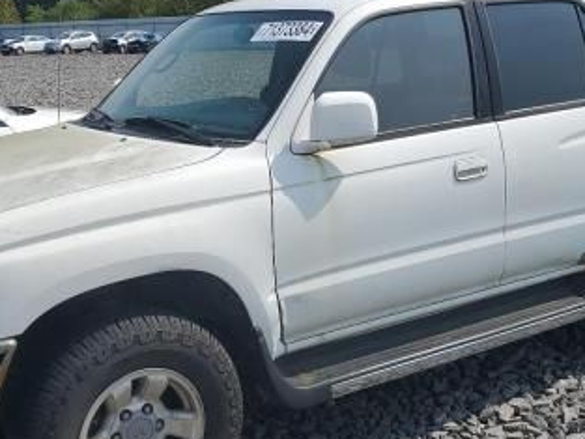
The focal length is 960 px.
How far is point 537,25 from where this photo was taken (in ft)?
14.7

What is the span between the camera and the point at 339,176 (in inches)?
145

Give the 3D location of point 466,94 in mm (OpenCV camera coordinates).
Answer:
(751, -540, 4145)

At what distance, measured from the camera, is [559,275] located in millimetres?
4537

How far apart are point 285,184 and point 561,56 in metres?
1.72

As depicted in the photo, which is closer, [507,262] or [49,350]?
[49,350]

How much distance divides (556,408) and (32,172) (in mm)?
2566

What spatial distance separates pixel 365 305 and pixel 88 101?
1670 cm

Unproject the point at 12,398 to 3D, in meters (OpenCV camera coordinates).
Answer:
(-0.94, 0.60, 3.20)

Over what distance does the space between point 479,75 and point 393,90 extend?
1.50 feet

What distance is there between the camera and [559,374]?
478 cm

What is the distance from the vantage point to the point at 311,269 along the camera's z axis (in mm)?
3645

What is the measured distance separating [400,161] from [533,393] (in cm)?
147

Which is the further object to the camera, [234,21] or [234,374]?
[234,21]

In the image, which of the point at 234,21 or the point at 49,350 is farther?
the point at 234,21

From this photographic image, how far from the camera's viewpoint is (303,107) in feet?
12.1

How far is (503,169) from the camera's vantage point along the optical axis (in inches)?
163

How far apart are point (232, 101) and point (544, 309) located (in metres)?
1.73

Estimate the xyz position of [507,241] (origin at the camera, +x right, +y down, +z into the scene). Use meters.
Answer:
(0.95, 0.10, 4.22)

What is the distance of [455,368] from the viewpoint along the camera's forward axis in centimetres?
486

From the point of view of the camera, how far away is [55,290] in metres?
3.09
